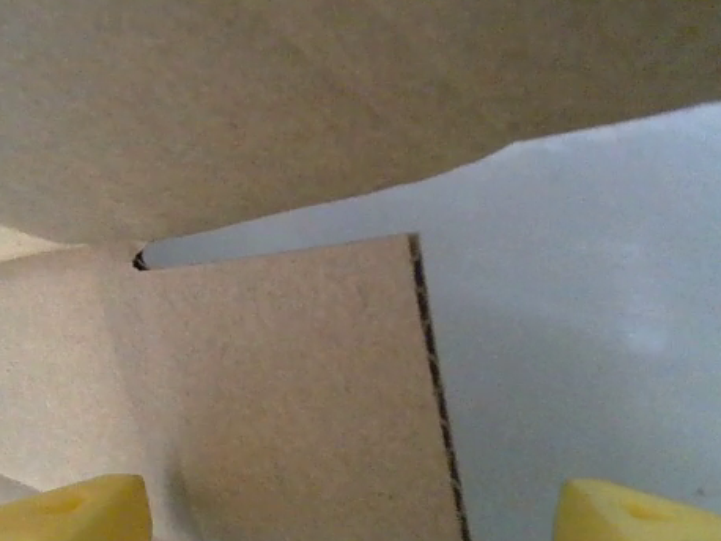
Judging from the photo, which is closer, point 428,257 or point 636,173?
point 636,173

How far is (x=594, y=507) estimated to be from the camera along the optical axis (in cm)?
8.1

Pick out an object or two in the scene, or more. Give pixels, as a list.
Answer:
- paper box (284,411)

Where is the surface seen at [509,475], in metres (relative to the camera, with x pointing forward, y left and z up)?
(0.132, -0.032, -0.044)

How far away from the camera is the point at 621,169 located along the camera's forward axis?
122 millimetres

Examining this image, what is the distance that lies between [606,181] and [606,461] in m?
0.06

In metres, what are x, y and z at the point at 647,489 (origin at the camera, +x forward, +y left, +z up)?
(0.120, -0.056, -0.043)

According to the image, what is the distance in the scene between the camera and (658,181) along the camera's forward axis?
11.8cm

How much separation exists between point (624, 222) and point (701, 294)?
0.02 meters

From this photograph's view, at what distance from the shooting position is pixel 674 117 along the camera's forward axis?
117 mm

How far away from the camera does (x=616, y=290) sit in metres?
0.12

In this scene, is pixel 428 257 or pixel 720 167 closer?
pixel 720 167

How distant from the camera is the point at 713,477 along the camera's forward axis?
0.11 metres

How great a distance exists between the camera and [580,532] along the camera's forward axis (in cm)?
8.5

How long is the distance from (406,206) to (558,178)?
0.03 meters

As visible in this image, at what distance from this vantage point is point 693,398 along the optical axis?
11.6cm
